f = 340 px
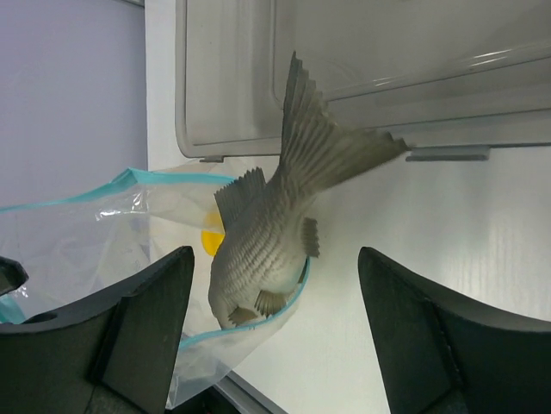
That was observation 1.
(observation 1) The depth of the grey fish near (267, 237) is 168 millimetres.
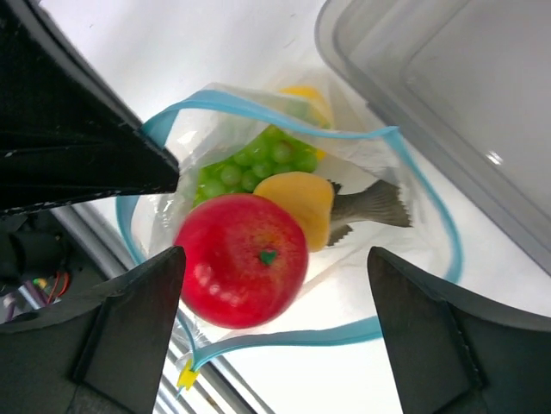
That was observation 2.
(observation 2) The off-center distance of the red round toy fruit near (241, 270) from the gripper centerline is 17 millimetres to the left.
